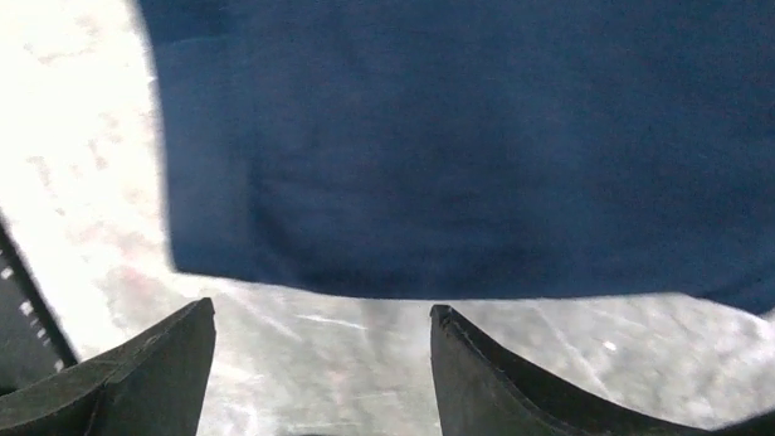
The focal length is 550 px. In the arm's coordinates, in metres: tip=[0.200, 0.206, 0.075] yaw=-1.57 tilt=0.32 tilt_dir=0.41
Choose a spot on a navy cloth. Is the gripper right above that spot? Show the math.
Navy cloth: at (479, 121)
Spot straight below the gripper: (342, 217)
Offset right in the picture ≈ 0.043 m
Offset up in the picture ≈ 0.035 m
Picture right, in the arm's axes = (cos(yaw), sin(yaw)) = (cos(-1.57), sin(-1.57)) = (0.001, -1.000)
Picture up, in the arm's axes = (-sin(yaw), cos(yaw)) = (1.000, 0.001)
Move = offset right * picture right + offset up * picture up = 0.043 * (0.001, -1.000) + 0.035 * (1.000, 0.001) = (0.035, -0.043) m
Goal = tip + move = (0.200, 0.206) + (0.035, -0.043) = (0.235, 0.163) m
Length of the move = sqrt(0.035^2 + (-0.043)^2) = 0.055 m
Lined up (within 0.02 m)? 0.055 >= 0.02, so no
